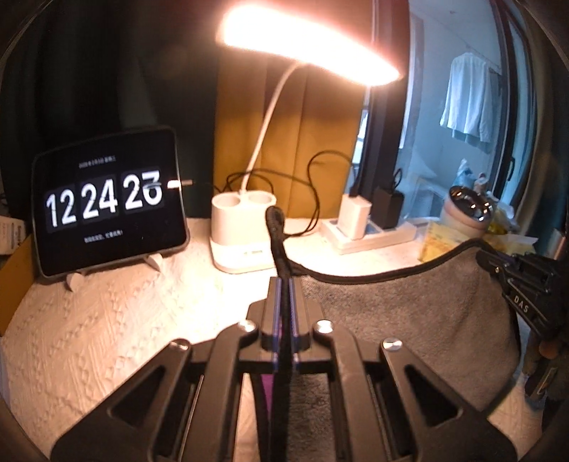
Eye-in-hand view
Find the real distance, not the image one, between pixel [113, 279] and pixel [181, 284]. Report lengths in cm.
approx. 10.1 cm
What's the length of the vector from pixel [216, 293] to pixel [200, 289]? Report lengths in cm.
approx. 2.1 cm
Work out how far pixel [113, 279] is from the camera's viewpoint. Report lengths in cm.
approx. 21.5 cm
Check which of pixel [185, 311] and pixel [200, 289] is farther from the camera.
pixel [200, 289]
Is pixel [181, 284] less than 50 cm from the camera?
yes
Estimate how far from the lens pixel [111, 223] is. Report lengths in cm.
approx. 22.4 cm
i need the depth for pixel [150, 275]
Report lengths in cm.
approx. 23.8 cm
